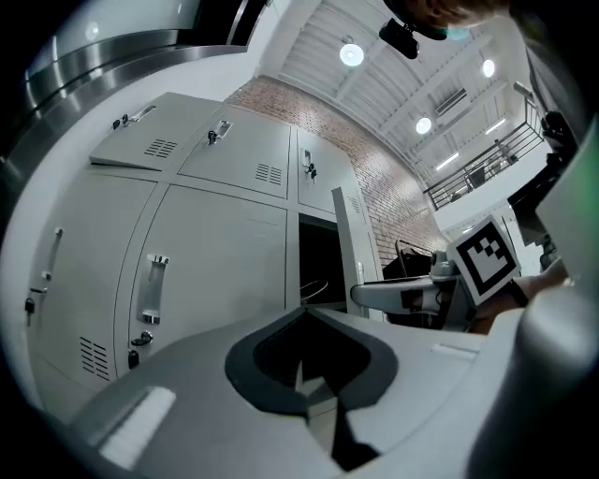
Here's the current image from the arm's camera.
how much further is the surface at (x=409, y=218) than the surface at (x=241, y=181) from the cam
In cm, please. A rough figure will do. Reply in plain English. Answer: My estimate is 153 centimeters.
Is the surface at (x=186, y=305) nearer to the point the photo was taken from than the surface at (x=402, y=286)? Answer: No
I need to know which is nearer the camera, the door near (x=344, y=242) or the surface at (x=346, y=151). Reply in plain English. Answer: Should be the door near (x=344, y=242).
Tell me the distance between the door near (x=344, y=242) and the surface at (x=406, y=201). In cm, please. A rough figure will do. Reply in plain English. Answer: Somewhere around 262 centimeters.
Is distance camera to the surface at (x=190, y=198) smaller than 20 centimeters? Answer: No
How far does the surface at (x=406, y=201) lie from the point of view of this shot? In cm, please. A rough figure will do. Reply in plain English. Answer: Estimated at 206 centimeters.
